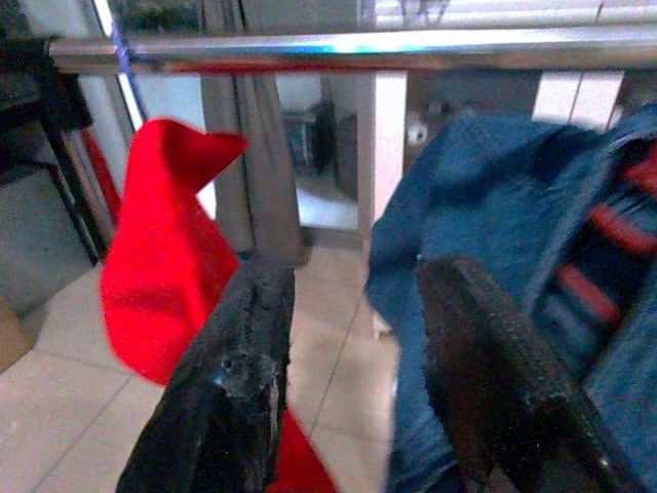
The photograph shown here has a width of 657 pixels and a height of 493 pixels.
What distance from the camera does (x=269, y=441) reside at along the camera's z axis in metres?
0.065

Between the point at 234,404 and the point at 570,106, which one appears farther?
the point at 570,106

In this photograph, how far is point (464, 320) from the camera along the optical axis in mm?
76

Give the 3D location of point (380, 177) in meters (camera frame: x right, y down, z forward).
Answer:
(0.119, -0.139, 0.907)

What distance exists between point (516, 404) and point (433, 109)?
0.865 meters

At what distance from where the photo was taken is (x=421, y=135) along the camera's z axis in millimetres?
880

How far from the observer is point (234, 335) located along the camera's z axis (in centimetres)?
6.6

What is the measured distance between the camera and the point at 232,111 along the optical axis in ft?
3.532

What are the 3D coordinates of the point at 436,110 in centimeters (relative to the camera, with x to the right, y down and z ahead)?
(22.9, -26.8, 85.1)

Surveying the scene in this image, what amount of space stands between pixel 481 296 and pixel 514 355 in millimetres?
14

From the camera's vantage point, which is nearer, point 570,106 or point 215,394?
point 215,394

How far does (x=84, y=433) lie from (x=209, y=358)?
1.147 m

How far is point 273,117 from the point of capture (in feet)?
3.592

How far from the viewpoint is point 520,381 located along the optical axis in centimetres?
6.1

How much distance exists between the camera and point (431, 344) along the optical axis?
0.090 m

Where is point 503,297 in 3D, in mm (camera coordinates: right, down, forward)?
(32, 10, 75)

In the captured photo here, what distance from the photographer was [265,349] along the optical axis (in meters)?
0.065

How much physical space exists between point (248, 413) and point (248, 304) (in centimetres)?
1.9

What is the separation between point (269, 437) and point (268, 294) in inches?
0.94

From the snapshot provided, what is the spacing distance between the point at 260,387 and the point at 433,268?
0.048 metres
